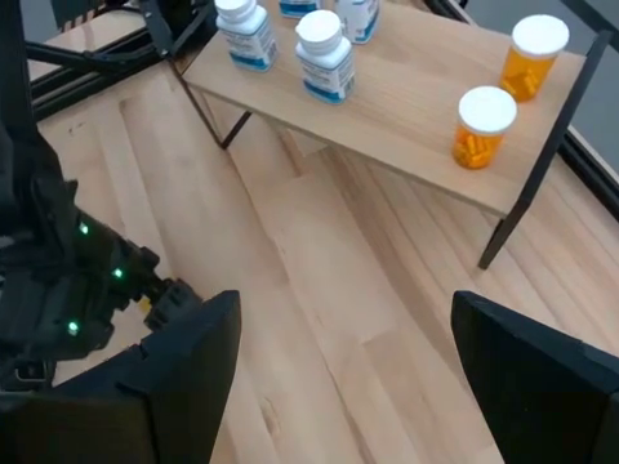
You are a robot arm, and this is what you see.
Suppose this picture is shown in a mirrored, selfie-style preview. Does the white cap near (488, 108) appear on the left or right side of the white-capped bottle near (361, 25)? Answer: left
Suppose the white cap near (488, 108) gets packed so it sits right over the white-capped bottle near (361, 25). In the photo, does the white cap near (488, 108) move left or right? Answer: left
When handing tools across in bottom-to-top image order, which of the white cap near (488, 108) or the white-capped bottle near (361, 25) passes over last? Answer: the white-capped bottle
